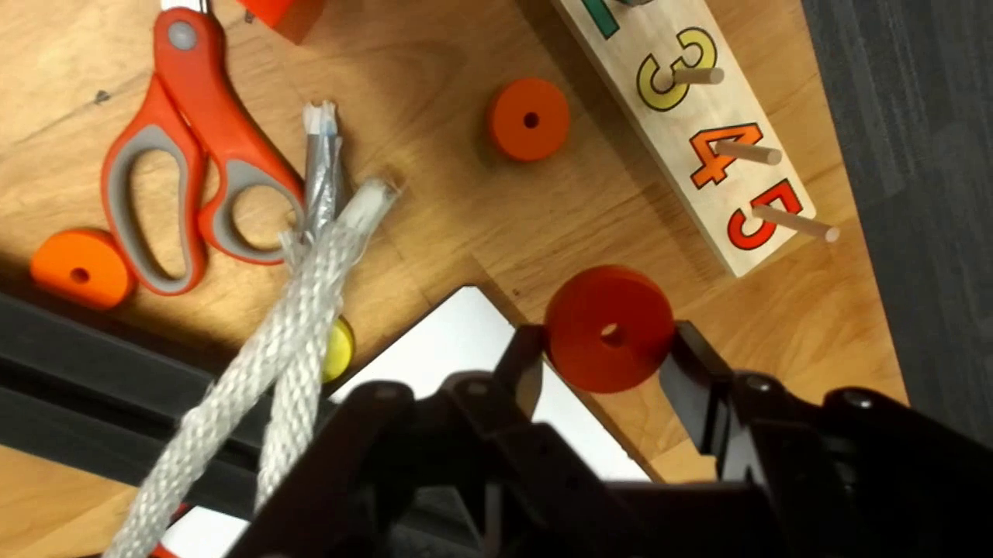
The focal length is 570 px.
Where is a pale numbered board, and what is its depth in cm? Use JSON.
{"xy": [669, 132], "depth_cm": 27.0}
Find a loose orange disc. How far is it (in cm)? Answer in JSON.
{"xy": [530, 120], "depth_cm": 26.2}
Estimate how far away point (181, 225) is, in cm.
24.5
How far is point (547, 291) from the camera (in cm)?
29.5
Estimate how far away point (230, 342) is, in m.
0.27
